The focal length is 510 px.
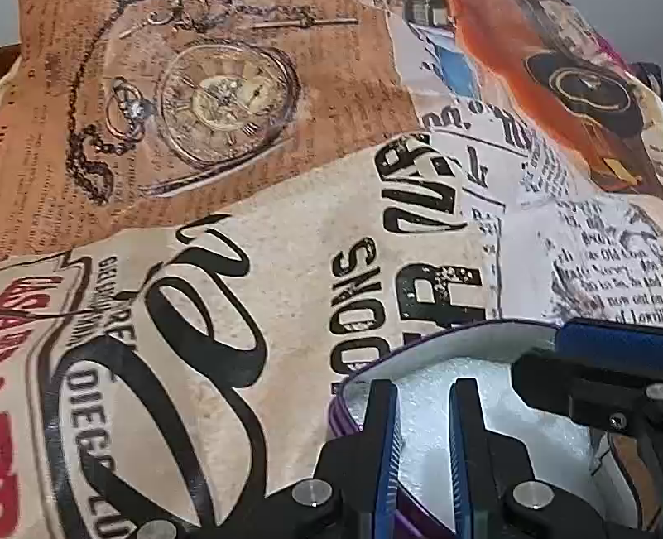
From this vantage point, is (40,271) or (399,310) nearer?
(399,310)

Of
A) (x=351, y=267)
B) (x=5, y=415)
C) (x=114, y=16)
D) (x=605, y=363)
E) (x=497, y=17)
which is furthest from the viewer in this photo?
(x=497, y=17)

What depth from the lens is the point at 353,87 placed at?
1.307ft

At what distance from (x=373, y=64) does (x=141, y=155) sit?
0.21 m

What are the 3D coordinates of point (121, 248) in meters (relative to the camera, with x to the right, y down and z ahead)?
(-0.144, -0.014, 0.325)

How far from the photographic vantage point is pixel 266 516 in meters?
0.08

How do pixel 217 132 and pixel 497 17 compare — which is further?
pixel 497 17

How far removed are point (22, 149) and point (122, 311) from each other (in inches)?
12.21

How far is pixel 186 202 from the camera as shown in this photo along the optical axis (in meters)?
0.38

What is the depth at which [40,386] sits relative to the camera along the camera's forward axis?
163 mm

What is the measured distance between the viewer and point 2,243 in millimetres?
362

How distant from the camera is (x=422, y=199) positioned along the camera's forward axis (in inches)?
10.10

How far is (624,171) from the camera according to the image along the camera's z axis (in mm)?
472

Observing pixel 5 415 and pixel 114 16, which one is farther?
pixel 114 16

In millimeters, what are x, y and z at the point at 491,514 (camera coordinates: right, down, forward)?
(24, 40, 73)

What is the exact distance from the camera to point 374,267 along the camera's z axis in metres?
0.22

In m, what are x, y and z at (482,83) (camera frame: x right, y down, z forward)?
(0.152, -0.197, 0.491)

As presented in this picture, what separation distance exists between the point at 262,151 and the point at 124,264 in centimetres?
15.0

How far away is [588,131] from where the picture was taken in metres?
0.51

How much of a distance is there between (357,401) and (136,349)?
0.307 ft

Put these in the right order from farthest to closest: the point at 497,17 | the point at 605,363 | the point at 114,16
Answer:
the point at 497,17, the point at 114,16, the point at 605,363

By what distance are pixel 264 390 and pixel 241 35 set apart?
368 mm

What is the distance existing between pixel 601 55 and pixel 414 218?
1.665 ft
